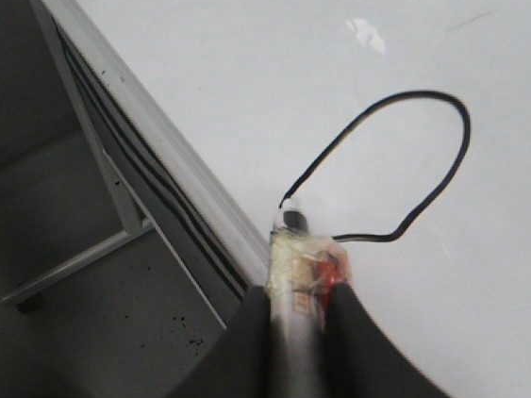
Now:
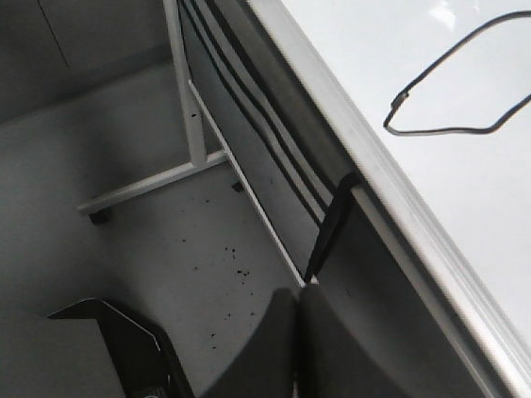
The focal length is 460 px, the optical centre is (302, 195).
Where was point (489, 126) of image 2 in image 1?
[392, 232]
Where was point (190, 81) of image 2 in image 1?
[103, 150]
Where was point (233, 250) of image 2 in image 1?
[182, 318]
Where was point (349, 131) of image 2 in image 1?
[239, 242]
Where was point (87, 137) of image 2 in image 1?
[7, 218]
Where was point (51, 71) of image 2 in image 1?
out of view
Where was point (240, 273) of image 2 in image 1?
[192, 343]
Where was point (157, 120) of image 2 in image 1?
[85, 188]
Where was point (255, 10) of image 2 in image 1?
[118, 103]
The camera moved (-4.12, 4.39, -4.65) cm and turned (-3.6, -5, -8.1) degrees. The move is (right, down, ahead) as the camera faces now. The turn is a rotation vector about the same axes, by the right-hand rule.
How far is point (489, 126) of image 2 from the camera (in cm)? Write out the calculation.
Same point in image 1: (392, 232)
Lens distortion: small
Corrected for the turn = (392, 232) rotated by (3.6, 5, 8.1) degrees = (430, 219)
Shift in y = 219 - 126 = 93 px
Pixels from centre = 219 - 195 = 24 px
Depth = (focal length * move down - pixels from centre * move ahead) / shift = (460 * 4.39 - 24 * (-4.65)) / 93 = (2019.4 - (-111.6)) / 93 = 2131 / 93 = 22.9 cm
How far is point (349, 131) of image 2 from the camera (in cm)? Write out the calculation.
Same point in image 1: (239, 242)
Lens distortion: small
Corrected for the turn = (239, 242) rotated by (3.6, 5, 8.1) degrees = (276, 206)
Shift in y = 206 - 131 = 75 px
Pixels from centre = 206 - 195 = 11 px
Depth = (focal length * move down - pixels from centre * move ahead) / shift = (460 * 4.39 - 11 * (-4.65)) / 75 = (2019.4 - (-51.15)) / 75 = 2070.55 / 75 = 27.6 cm
